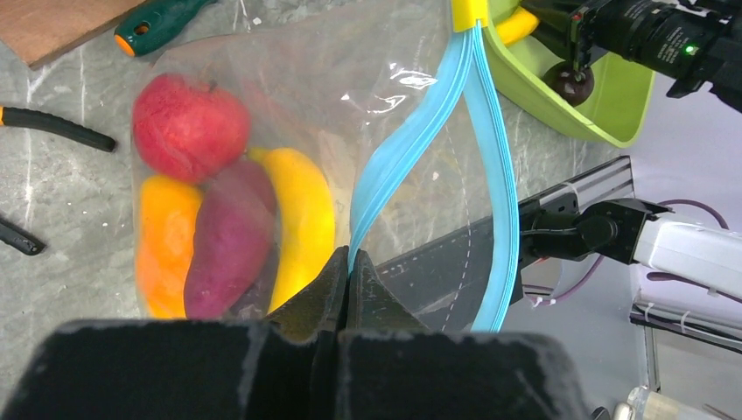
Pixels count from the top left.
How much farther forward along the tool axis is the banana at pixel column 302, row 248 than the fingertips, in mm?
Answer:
57 millimetres.
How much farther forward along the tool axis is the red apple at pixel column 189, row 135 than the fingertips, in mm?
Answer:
127 millimetres.
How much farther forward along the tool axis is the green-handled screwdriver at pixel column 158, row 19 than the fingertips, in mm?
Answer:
196 millimetres.
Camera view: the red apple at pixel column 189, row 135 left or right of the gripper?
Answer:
Left.
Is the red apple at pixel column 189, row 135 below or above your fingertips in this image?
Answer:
Above.
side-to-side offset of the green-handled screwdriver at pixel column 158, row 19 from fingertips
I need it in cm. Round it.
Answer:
Left: 15 centimetres.
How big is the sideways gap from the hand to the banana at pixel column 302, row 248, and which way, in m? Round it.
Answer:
Left: 0.04 metres.
